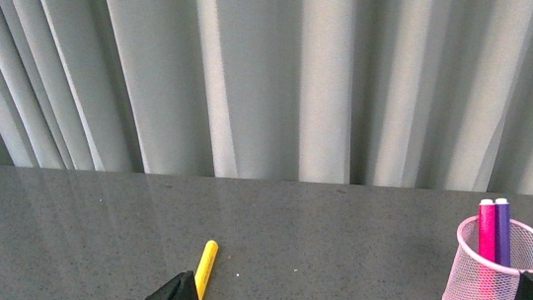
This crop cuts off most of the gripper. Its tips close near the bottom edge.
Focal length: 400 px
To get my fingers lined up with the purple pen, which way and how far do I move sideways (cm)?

right by 17.3 cm

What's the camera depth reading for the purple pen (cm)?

37.7 cm

